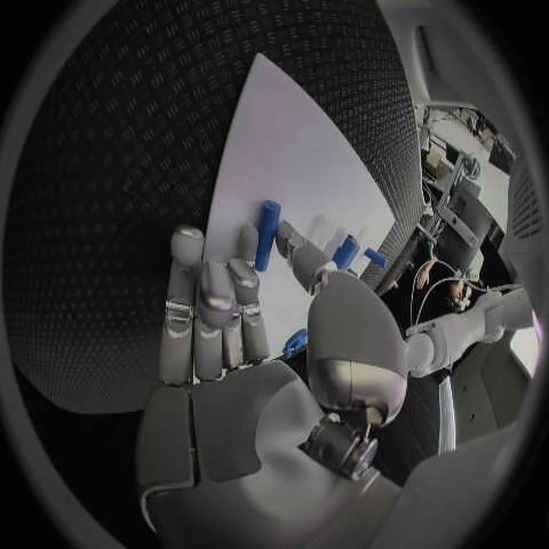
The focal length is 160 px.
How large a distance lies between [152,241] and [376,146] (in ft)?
0.810

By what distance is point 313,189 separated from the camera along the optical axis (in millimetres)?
132

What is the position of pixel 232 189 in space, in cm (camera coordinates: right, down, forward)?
(-2.7, -4.6, 9.9)

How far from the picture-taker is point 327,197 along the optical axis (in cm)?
14.7

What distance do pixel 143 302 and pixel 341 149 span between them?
219mm

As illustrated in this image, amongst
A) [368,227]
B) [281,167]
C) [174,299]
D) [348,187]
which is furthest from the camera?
[368,227]

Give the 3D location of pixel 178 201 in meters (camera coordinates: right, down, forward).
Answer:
(-0.062, -0.038, 0.088)

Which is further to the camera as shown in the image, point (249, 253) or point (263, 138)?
point (249, 253)

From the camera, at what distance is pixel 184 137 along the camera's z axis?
0.224 ft

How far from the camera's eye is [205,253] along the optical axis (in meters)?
0.115

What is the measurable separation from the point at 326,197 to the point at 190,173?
0.126 metres

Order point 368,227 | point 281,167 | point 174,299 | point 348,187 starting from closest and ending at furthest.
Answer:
1. point 174,299
2. point 281,167
3. point 348,187
4. point 368,227

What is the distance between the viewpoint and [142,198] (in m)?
0.073

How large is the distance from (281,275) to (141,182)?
15.5cm

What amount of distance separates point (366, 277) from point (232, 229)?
1.438 feet

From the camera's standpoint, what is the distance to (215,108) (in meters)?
0.067

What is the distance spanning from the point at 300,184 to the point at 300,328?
0.905 ft

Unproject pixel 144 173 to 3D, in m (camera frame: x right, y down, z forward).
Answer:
(-0.077, -0.048, 0.066)

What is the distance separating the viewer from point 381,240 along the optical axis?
303 millimetres

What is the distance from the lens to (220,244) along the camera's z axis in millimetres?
118

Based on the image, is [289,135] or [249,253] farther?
[249,253]

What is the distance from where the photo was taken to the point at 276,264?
0.166 meters

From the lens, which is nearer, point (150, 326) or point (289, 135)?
point (289, 135)
